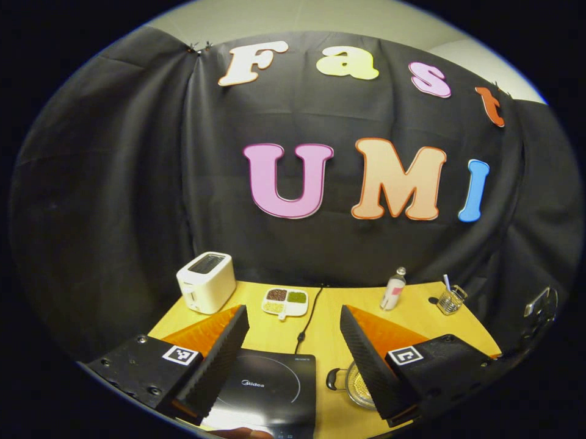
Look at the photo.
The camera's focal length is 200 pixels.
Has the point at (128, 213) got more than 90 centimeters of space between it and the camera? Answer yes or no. no
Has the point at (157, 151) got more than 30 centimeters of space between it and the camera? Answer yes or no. yes
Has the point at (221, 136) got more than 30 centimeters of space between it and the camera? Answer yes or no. yes
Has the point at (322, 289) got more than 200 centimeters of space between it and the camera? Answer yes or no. no
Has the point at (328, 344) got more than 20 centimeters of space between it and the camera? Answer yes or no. yes
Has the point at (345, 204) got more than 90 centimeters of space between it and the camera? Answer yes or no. no
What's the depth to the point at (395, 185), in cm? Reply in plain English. Looking through the camera, the point at (395, 185) is about 57.8 centimeters away.
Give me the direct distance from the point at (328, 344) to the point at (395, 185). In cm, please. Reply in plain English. The actual distance between the point at (328, 344) and the point at (395, 185) is close to 59.6 centimeters.
